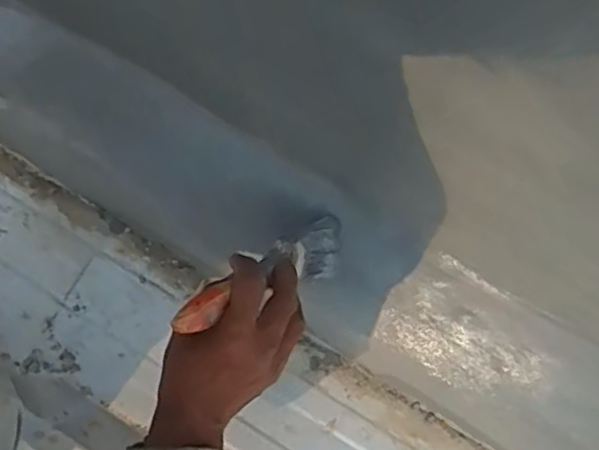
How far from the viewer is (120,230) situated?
654 millimetres

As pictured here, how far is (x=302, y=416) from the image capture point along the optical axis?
60.0cm

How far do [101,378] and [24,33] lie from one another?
354mm

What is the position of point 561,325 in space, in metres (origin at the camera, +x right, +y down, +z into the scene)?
(0.212, 0.082, 0.493)

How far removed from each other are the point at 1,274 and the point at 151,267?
0.530ft

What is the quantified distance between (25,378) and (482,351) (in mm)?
447

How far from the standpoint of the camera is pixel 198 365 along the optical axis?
1.379 ft

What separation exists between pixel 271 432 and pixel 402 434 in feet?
0.418

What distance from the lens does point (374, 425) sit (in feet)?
1.951

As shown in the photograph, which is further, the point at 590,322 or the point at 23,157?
the point at 23,157

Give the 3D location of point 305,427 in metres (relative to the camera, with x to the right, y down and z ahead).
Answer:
(0.006, 0.199, 0.598)

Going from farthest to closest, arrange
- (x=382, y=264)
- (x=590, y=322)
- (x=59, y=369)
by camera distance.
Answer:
(x=59, y=369) → (x=382, y=264) → (x=590, y=322)

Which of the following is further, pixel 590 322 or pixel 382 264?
pixel 382 264

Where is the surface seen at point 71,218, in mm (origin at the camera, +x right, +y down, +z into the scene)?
(-249, -7, 665)

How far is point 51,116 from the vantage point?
0.646 metres

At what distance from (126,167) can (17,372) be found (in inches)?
9.28

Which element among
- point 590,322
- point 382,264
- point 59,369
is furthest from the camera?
point 59,369

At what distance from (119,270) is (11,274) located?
0.383 ft

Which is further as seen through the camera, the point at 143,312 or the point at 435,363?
the point at 143,312

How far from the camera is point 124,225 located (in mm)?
655

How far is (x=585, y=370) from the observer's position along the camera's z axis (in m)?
0.497

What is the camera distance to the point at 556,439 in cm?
53.5

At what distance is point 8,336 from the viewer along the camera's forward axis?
63.0 centimetres
